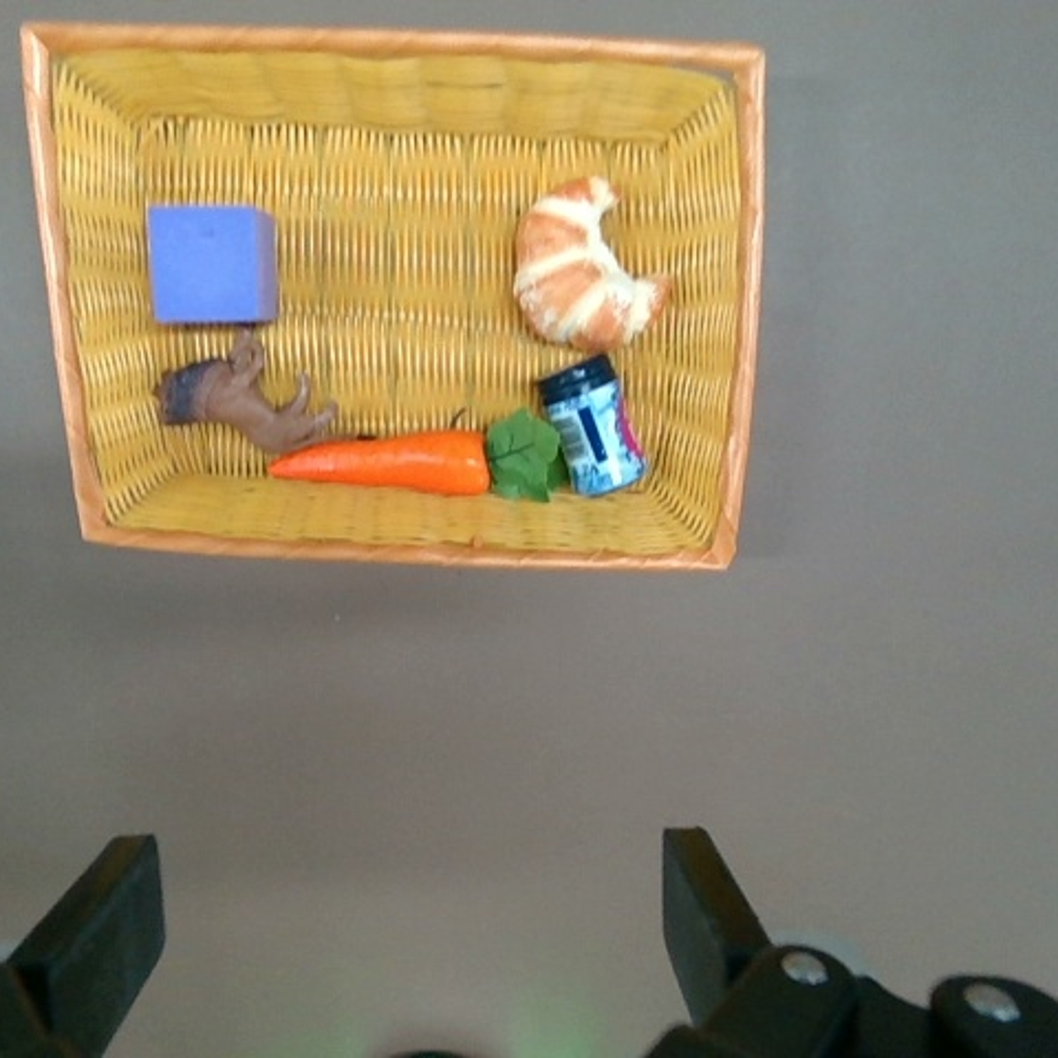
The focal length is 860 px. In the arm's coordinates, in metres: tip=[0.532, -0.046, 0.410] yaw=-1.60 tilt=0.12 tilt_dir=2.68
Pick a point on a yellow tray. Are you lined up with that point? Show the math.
Yellow tray: pixel (391, 40)
Going straight down, the gripper lands at: (480, 491)
Gap right in the picture ≈ -0.043 m
Gap up in the picture ≈ 0.245 m
Picture right, in the arm's axes = (cos(yaw), sin(yaw)) = (cos(-1.60), sin(-1.60)) = (-0.029, -1.000)
Picture up, in the arm's axes = (-sin(yaw), cos(yaw)) = (1.000, -0.029)
Move = gap right × picture right + gap up × picture up = -0.043 × (-0.029, -1.000) + 0.245 × (1.000, -0.029) = (0.246, 0.036) m
New position = tip + move = (0.532, -0.046) + (0.246, 0.036) = (0.778, -0.010) m
Length of the move = √(0.246² + 0.036²) = 0.249 m
Lined up (within 0.02 m)? 0.249 ≥ 0.02, so no
